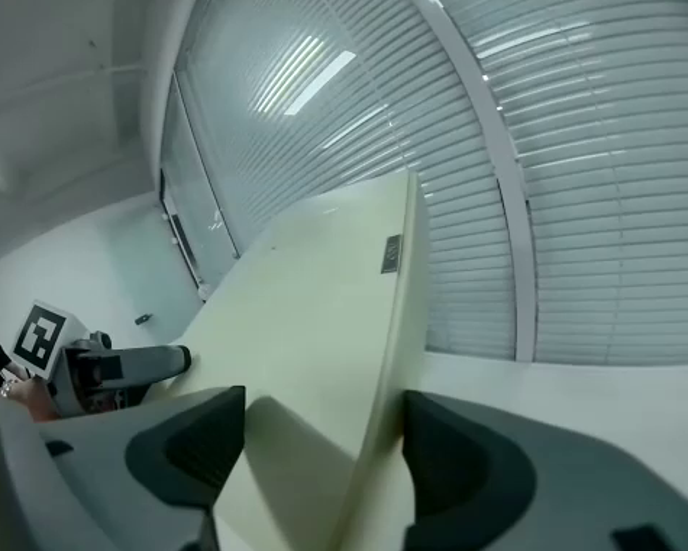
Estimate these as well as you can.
> Let me check the distance from the spot at (x=173, y=225) to the spot at (x=138, y=341). Answer in cm. Number only.
154.5
> Let me check the distance from the spot at (x=199, y=279) to the spot at (x=433, y=313). Answer in cm. Number only.
289.5
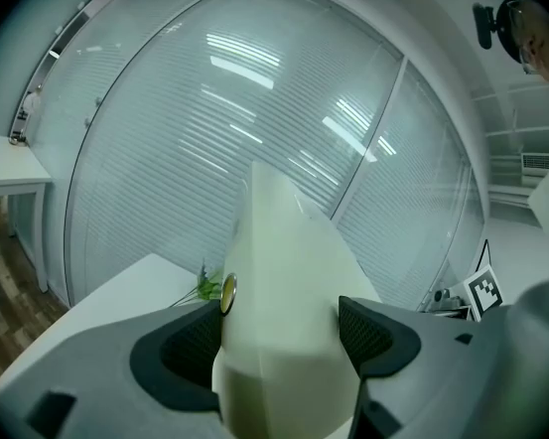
> Let me check the distance from the small green plant at (x=207, y=288) to the spot at (x=299, y=187). Answer in cm. Number only.
43.7
> Let me check the distance from the spot at (x=345, y=200) to the spot at (x=168, y=166). Answer in cm. Number only.
65.9
